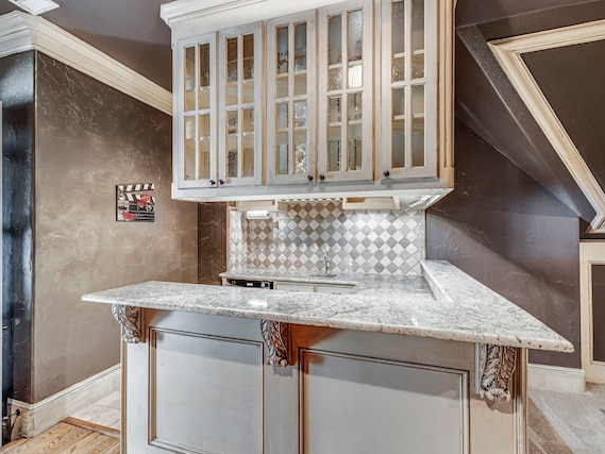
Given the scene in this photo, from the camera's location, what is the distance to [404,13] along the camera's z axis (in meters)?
1.66

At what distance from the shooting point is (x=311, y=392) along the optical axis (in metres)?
1.45

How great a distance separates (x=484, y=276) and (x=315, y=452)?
2581 millimetres

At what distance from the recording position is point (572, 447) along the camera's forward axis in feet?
7.09

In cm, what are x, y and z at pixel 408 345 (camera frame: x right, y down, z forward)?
(43, 48, 130)

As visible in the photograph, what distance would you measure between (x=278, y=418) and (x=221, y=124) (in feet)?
5.40

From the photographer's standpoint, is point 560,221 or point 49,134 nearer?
point 49,134

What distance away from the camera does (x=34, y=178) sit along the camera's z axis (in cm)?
230

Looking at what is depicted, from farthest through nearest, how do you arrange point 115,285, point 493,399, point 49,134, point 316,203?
point 316,203, point 115,285, point 49,134, point 493,399

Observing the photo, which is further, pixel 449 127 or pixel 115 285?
pixel 115 285

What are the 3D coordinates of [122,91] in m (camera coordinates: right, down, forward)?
(-1.67, -1.26, 3.01)

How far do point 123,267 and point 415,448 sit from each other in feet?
9.16

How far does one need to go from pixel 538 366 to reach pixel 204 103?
3.73 meters

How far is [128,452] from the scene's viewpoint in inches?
70.4

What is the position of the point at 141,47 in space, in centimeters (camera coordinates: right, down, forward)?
(-127, -142, 255)

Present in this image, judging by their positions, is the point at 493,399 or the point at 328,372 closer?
the point at 493,399

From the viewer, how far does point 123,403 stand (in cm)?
179

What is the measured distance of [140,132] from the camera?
3.25 m

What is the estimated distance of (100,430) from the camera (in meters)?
2.33

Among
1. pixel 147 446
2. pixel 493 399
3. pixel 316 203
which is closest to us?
pixel 493 399

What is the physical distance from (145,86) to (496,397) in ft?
11.8

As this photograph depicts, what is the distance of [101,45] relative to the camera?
254 cm

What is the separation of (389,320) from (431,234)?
98.8 inches
